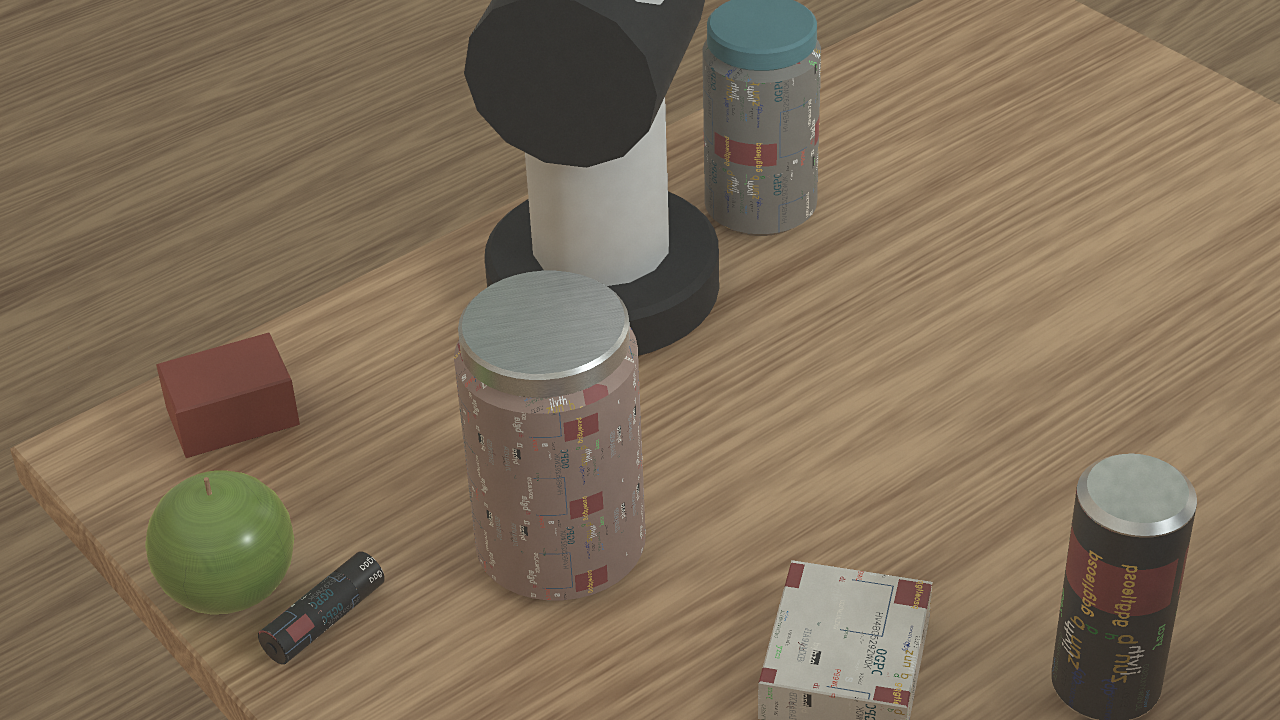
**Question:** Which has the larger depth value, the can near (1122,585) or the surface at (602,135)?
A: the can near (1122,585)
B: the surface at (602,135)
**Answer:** B: the surface at (602,135)

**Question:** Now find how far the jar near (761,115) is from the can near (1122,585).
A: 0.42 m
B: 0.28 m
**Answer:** A: 0.42 m

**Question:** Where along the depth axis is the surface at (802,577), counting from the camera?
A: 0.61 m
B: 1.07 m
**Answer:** B: 1.07 m

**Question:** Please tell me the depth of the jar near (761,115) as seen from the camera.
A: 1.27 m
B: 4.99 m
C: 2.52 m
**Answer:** A: 1.27 m

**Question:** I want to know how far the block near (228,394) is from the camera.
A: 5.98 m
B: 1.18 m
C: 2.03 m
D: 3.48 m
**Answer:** B: 1.18 m

